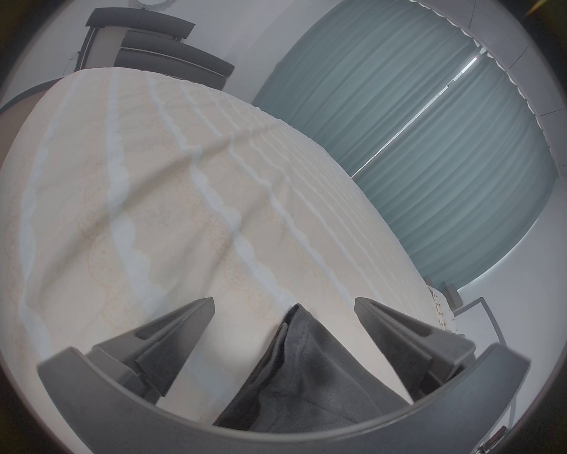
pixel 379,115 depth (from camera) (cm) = 107
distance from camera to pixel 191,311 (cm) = 6
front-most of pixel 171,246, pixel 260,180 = pixel 171,246
